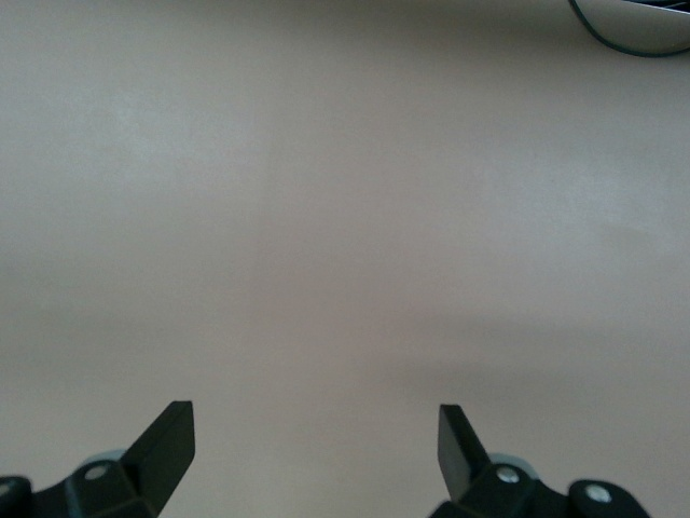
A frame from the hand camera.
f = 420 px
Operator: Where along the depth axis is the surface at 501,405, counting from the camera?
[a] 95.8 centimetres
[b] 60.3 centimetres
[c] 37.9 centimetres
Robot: b
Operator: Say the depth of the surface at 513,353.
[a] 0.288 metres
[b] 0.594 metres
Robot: b
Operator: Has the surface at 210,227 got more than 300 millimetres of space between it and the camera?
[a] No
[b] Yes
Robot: b
